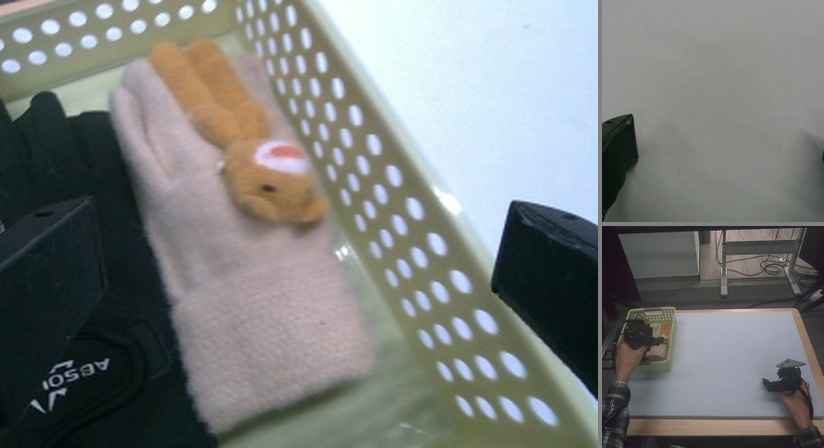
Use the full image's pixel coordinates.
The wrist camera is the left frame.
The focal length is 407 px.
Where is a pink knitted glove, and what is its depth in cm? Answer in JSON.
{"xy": [251, 297], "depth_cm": 16.0}
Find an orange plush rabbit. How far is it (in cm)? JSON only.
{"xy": [251, 150], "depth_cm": 16.8}
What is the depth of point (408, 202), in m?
0.16
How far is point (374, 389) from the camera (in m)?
0.19
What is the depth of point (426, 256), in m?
0.16
